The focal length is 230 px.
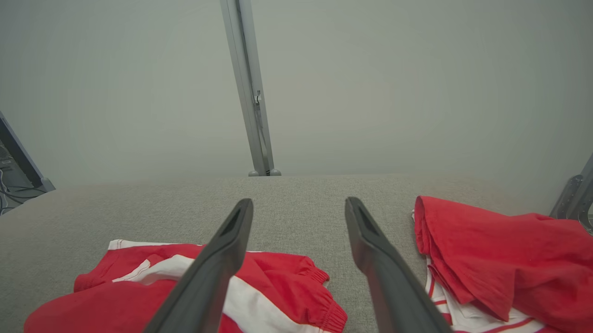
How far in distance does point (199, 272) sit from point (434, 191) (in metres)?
0.434

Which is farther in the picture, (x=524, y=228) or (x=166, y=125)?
(x=166, y=125)

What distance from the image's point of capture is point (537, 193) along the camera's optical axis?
2.339 ft

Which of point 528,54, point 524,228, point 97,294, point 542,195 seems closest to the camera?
point 97,294

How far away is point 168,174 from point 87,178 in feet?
1.300

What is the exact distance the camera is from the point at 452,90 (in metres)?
0.606

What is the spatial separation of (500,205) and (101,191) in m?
0.785

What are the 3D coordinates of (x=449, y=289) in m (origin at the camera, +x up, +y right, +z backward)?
(-0.103, 0.146, -0.217)

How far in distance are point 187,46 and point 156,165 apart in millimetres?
443

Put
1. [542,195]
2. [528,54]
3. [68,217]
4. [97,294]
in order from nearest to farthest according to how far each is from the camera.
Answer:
[97,294] < [68,217] < [528,54] < [542,195]

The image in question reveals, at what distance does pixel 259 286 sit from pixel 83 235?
13.80 inches

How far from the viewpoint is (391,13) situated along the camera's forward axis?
1.780ft

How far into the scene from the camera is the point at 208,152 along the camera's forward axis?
2.615ft

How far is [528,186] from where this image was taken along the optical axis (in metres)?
0.707

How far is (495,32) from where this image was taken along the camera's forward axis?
528mm

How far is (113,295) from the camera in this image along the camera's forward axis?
0.192m

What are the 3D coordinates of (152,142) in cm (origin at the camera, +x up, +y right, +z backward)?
(14.4, -51.3, -80.1)

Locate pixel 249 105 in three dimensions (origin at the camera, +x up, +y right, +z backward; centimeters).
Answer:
(24.0, -14.7, -70.2)

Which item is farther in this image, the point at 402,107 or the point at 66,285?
the point at 402,107

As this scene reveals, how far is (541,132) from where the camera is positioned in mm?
622

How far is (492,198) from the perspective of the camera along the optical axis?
1.264ft

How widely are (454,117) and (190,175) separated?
2.886ft
